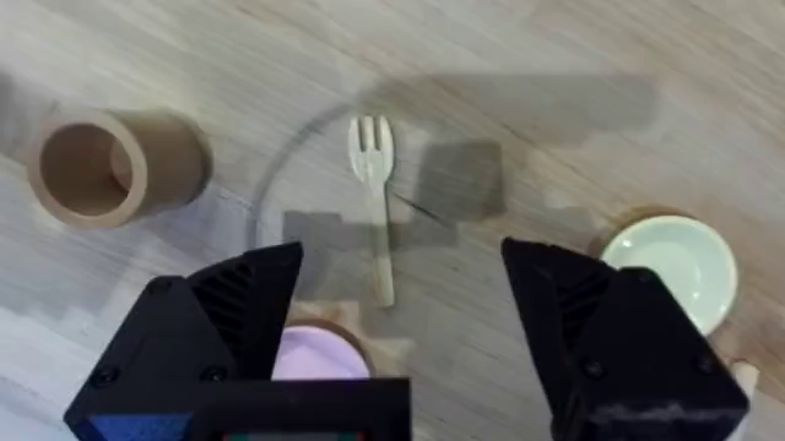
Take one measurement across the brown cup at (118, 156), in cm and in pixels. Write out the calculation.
Real span: about 5.4 cm
Endpoints: (118, 112), (118, 226)
Apparent span = 226 - 112 = 114 px
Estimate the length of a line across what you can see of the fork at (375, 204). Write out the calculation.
Real span: about 11.4 cm
Endpoints: (368, 115), (385, 307)
Apparent span = sqrt((385 - 368)^2 + (307 - 115)^2) = 193 px
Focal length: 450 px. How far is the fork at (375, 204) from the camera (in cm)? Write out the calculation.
Depth = focal length * real span / apparent span = 450 * 11.4 / 193 = 26.6 cm
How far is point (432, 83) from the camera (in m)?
0.252
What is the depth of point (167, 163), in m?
0.226
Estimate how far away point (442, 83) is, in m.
0.252
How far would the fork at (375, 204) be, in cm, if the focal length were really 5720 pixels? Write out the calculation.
Depth = focal length * real span / apparent span = 5720 * 11.4 / 193 = 337.9 cm
